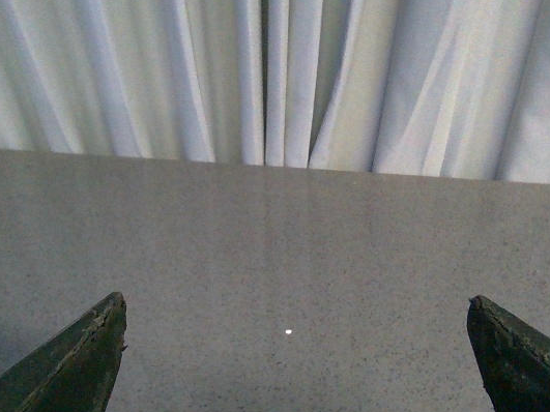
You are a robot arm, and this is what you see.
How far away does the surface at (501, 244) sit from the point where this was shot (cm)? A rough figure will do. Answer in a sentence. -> The surface at (501, 244) appears at a camera distance of 50 centimetres.
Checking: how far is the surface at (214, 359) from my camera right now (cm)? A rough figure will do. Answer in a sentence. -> The distance from the camera to the surface at (214, 359) is 36 centimetres.
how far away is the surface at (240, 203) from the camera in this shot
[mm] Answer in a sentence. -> The surface at (240, 203) lies at roughly 596 millimetres from the camera.
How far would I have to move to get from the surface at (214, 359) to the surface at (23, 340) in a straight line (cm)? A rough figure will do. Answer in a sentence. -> A straight line from the surface at (214, 359) to the surface at (23, 340) would be 19 centimetres long.
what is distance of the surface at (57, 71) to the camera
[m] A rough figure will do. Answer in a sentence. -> The range from the camera to the surface at (57, 71) is 0.69 metres.
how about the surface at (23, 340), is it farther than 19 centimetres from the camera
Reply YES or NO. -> YES
